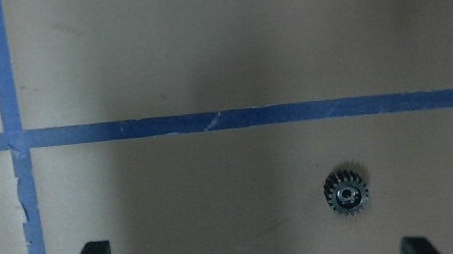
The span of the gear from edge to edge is 0.9 in.
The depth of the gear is 9.9 in.
